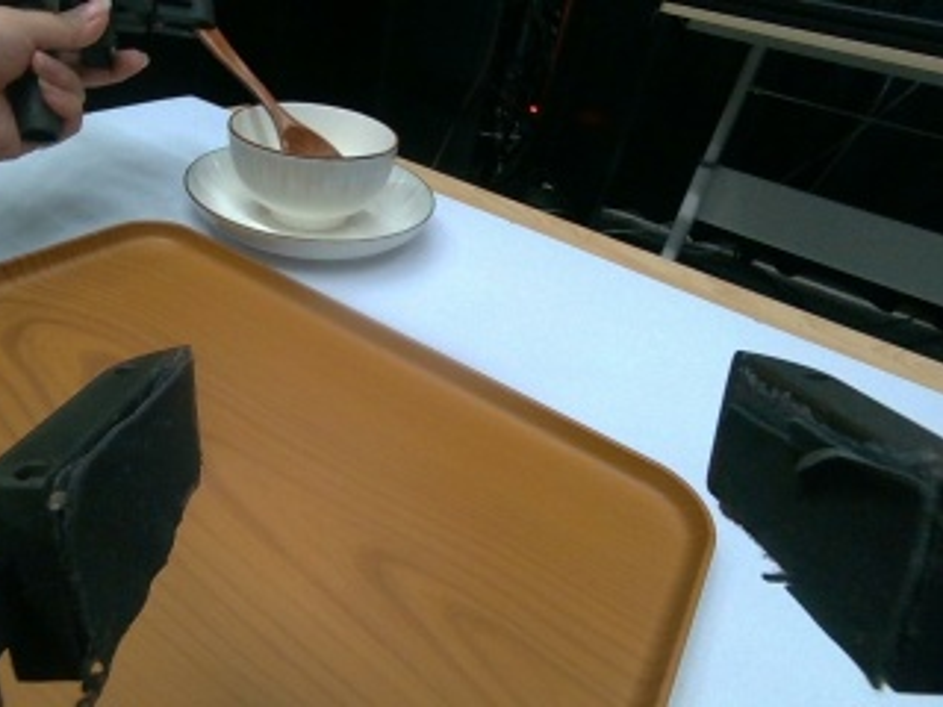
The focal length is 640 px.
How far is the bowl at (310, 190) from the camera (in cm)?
41.8
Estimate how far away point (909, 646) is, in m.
0.062
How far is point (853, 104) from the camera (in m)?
1.534
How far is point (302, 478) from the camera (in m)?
0.273
